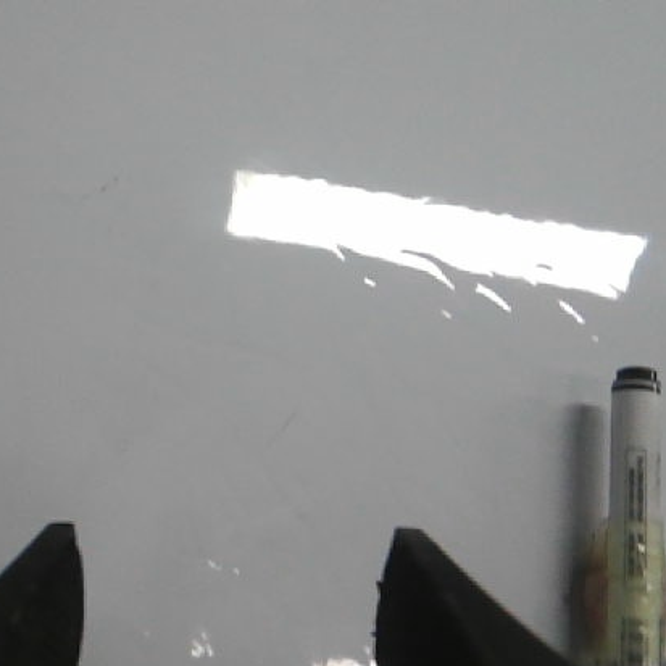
**tcp to the board at (126, 323) along the approach axis, how far**
roughly 151 millimetres

**Under 400 millimetres from my fingertips to the marker at (636, 534)?**
yes

**How far laterally do the gripper fingers have to travel to be aligned with the board at (126, 323)?**
left 34 millimetres

